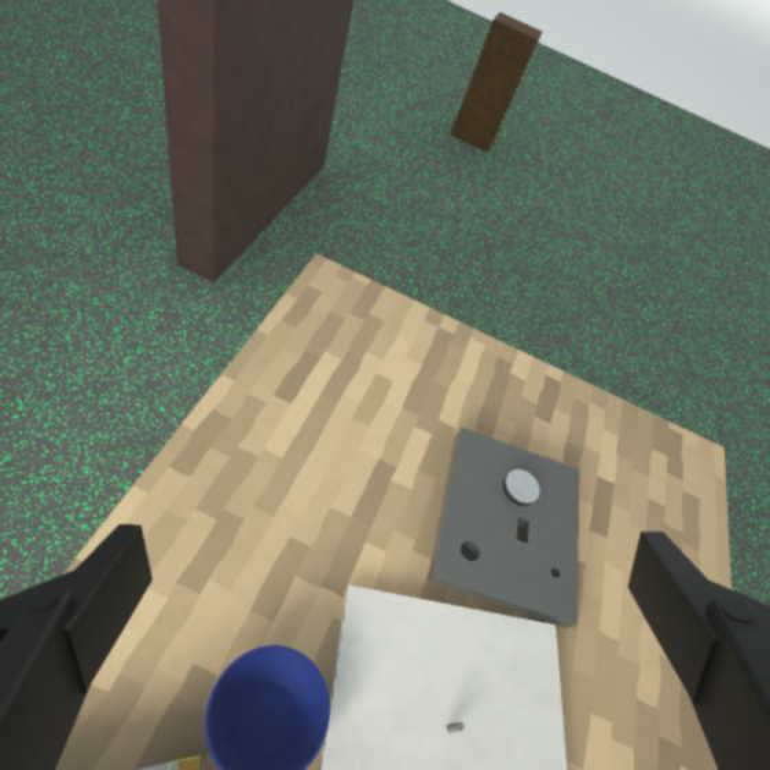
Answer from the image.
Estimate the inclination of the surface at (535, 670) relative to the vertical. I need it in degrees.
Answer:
Approx. 90 deg
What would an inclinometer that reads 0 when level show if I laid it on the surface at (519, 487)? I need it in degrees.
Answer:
Approx. 0 deg
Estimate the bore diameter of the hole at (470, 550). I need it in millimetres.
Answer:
Approx. 20 mm
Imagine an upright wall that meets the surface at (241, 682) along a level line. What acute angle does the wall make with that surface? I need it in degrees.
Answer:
Approx. 31 deg
